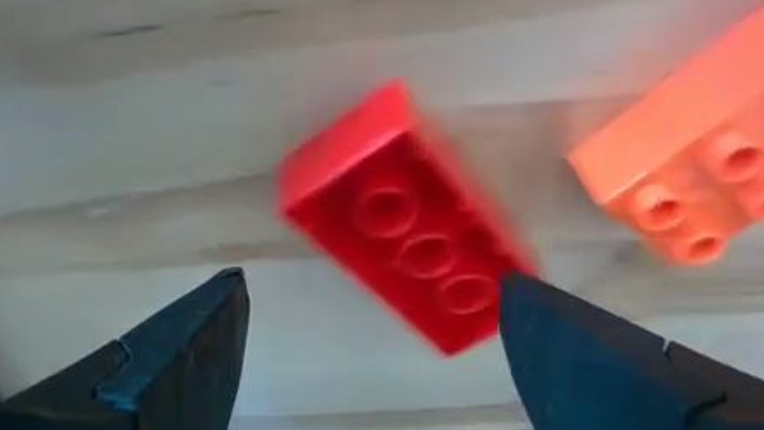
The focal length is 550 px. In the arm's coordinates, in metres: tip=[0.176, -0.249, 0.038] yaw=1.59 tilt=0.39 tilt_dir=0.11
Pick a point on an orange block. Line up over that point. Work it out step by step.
Orange block: at (729, 141)
Going straight down, the gripper lands at: (370, 248)
Gap right in the picture ~ 0.067 m
Gap up in the picture ~ 0.026 m
Picture right, in the arm's axes = (cos(yaw), sin(yaw)) = (cos(1.59), sin(1.59)) = (-0.019, 1.000)
Picture up, in the arm's axes = (-sin(yaw), cos(yaw)) = (-1.000, -0.019)
Move = gap right * picture right + gap up * picture up = 0.067 * (-0.019, 1.000) + 0.026 * (-1.000, -0.019) = (-0.027, 0.067) m
Goal = tip + move = (0.176, -0.249) + (-0.027, 0.067) = (0.149, -0.182) m
Distance to move = sqrt((-0.027)**2 + 0.067**2) = 0.072 m
Already lined up (within 0.02 m)? 0.072 >= 0.02, so no
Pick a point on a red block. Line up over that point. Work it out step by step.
Red block: at (406, 218)
Going straight down, the gripper lands at: (370, 248)
Gap right in the picture ~ 0.007 m
Gap up in the picture ~ 0.009 m
Picture right, in the arm's axes = (cos(yaw), sin(yaw)) = (cos(1.59), sin(1.59)) = (-0.019, 1.000)
Picture up, in the arm's axes = (-sin(yaw), cos(yaw)) = (-1.000, -0.019)
Move = gap right * picture right + gap up * picture up = 0.007 * (-0.019, 1.000) + 0.009 * (-1.000, -0.019) = (-0.009, 0.007) m
Goal = tip + move = (0.176, -0.249) + (-0.009, 0.007) = (0.167, -0.242) m
Distance to move = sqrt((-0.009)**2 + 0.007**2) = 0.011 m
Already lined up (within 0.02 m)? 0.011 < 0.02, so yes
